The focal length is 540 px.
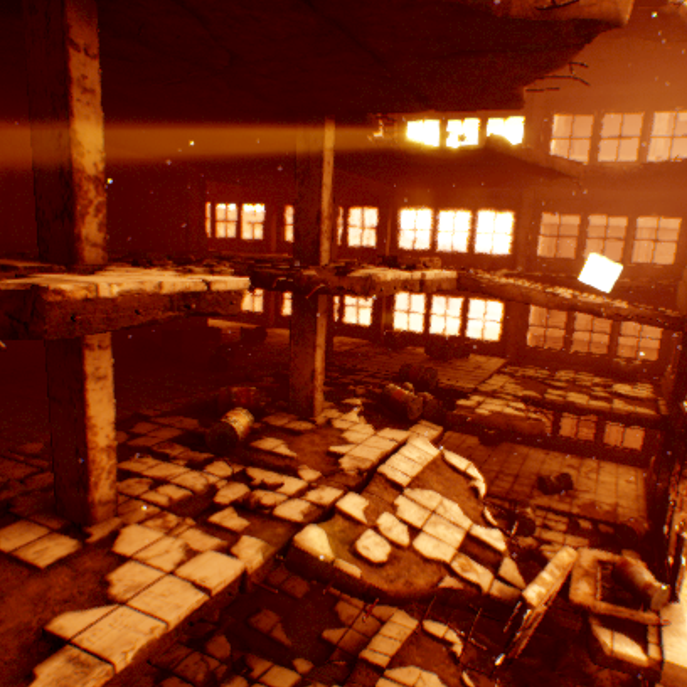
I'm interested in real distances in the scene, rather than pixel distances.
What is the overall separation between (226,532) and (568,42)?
675cm

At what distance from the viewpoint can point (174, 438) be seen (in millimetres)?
9333

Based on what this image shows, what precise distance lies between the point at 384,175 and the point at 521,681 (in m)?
13.9

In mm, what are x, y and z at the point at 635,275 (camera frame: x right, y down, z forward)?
(9190, -2117, 16466)

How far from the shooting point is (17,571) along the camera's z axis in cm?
558

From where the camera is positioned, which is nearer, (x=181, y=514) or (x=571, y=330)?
(x=181, y=514)

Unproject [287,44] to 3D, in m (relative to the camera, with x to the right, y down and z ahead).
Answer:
(-0.62, -3.41, 6.38)

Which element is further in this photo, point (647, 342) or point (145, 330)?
point (647, 342)

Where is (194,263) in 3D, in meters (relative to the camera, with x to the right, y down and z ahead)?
(-2.13, -1.14, 8.01)

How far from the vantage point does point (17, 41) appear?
7.11 m

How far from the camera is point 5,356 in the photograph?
1325 centimetres

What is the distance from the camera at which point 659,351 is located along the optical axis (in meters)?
16.4

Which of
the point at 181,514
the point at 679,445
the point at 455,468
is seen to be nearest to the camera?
the point at 181,514

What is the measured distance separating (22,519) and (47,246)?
10.5ft

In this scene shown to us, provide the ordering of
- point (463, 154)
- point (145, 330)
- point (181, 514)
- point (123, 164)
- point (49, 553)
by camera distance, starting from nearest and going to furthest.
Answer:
point (49, 553)
point (181, 514)
point (463, 154)
point (123, 164)
point (145, 330)

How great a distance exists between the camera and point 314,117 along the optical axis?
9908mm

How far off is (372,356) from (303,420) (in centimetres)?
726

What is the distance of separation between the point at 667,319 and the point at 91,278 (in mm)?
11603

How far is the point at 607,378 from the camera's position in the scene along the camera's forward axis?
55.4ft

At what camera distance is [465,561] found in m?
6.80

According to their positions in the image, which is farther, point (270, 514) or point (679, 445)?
point (679, 445)

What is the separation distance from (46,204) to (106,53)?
8.56ft

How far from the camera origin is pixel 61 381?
6.26 meters
